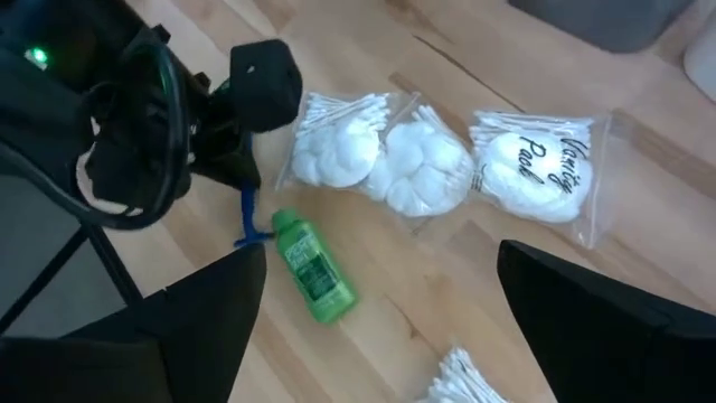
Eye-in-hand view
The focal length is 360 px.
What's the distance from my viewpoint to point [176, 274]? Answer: 36 centimetres.
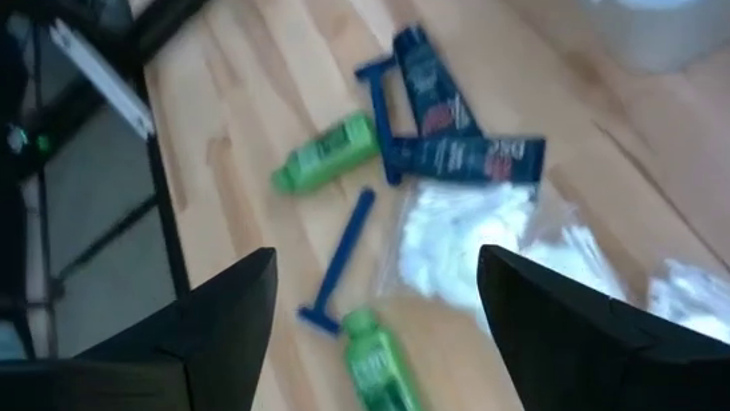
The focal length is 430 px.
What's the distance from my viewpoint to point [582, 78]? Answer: 29 centimetres.
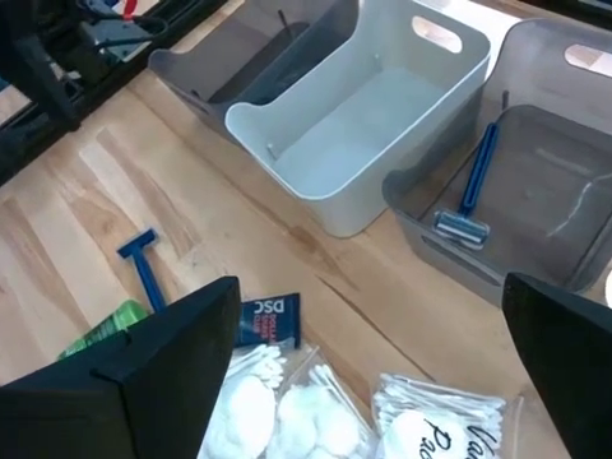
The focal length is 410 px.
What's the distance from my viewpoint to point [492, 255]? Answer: 31 centimetres.
